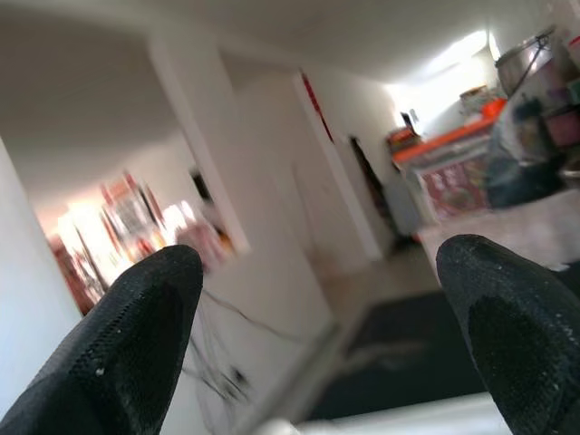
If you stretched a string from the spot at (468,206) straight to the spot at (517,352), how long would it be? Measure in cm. approximately 118.9 centimetres
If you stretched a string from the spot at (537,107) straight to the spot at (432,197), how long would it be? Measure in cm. approximately 38.2 centimetres
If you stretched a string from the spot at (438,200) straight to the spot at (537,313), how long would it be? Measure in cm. approximately 120.0 centimetres
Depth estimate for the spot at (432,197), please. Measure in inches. approximately 46.9 inches
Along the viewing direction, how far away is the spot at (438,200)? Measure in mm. approximately 1185 millimetres
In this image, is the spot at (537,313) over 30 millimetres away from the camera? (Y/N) Y
